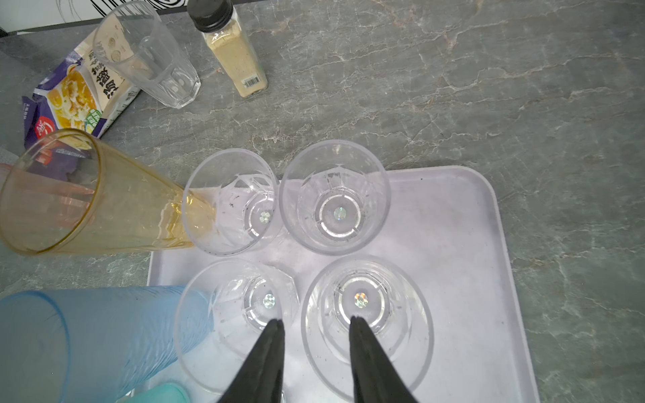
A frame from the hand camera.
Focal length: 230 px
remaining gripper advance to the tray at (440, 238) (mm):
126
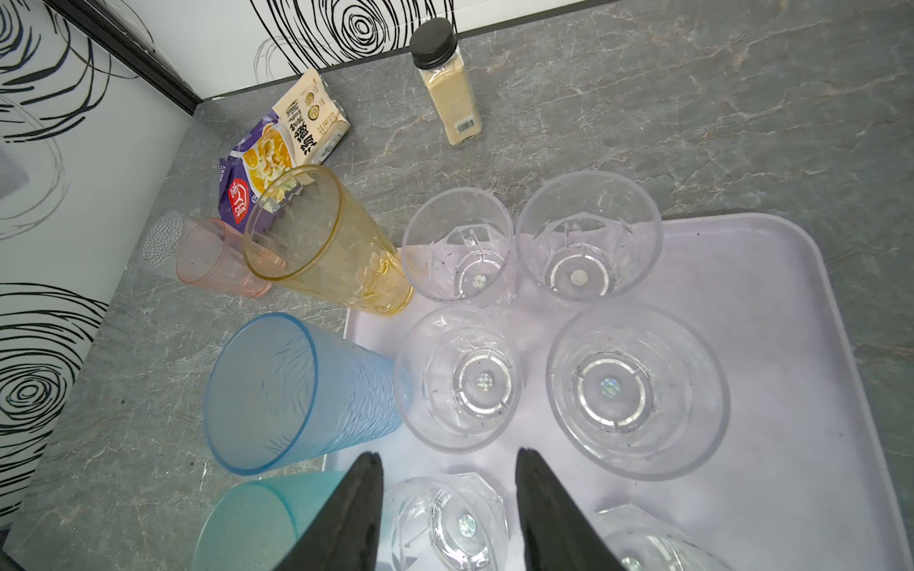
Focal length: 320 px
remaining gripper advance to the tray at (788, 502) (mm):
54
